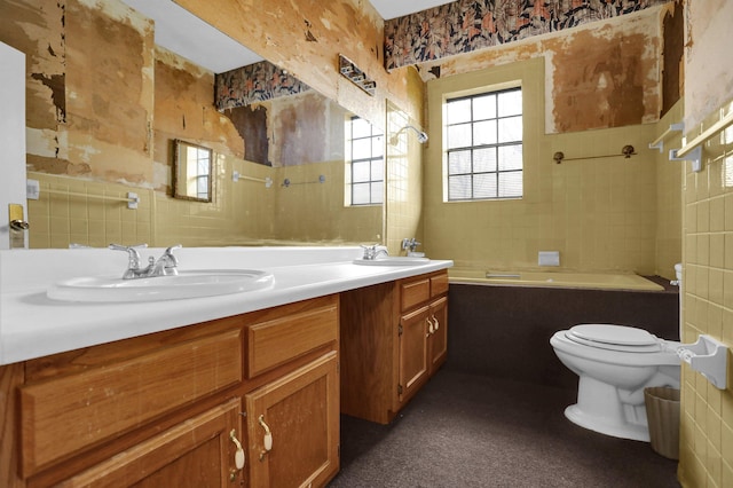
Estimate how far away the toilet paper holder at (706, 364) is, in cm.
108.7
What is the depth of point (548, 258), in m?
3.23
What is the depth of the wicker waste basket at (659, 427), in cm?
155.7
